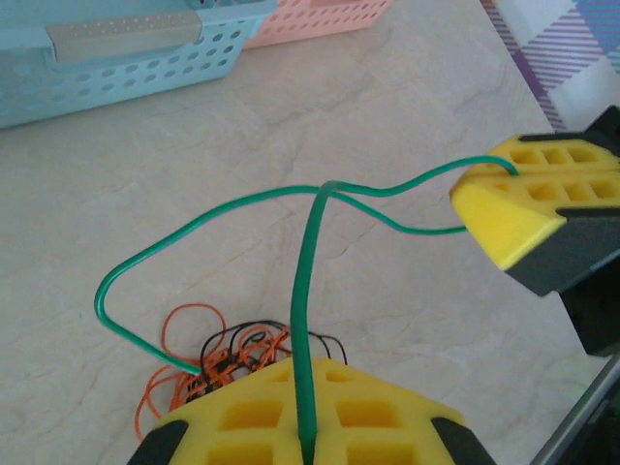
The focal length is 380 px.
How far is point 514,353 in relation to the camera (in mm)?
366

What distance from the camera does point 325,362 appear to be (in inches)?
3.36

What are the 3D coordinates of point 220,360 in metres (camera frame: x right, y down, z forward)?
(-0.049, 0.074, 0.221)

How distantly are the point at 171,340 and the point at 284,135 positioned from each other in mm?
188

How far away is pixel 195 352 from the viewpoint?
23.8 cm

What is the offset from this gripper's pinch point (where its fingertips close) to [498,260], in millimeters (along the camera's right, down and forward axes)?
(80, -24, 64)

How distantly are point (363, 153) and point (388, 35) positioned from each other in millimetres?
183

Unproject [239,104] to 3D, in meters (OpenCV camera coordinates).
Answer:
(-0.054, -0.108, 0.316)

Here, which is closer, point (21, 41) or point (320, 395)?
point (320, 395)

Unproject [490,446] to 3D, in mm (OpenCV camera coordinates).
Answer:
(156, 178, 316)

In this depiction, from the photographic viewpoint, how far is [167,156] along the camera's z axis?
272mm

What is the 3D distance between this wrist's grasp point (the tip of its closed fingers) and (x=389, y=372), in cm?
22.6

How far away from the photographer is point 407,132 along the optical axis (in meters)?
0.402

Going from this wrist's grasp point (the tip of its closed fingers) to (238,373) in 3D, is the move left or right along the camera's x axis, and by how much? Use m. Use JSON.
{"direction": "left", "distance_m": 0.041}

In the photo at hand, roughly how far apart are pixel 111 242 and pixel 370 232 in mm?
203

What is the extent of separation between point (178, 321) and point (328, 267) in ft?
0.396

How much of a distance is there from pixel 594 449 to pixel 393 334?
244 mm

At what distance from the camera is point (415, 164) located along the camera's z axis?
0.391 metres

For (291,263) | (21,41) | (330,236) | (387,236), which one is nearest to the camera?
(21,41)

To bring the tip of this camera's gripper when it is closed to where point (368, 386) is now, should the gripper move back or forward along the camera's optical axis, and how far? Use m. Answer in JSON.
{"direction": "back", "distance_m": 0.019}

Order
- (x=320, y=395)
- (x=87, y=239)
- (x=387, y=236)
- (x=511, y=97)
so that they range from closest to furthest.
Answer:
1. (x=320, y=395)
2. (x=87, y=239)
3. (x=387, y=236)
4. (x=511, y=97)

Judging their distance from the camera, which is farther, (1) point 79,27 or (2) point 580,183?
(1) point 79,27

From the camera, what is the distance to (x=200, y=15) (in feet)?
0.714

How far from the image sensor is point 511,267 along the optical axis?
157 millimetres

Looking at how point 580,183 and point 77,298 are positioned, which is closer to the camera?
point 580,183

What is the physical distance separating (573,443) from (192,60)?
47.3 centimetres

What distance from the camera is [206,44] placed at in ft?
0.838
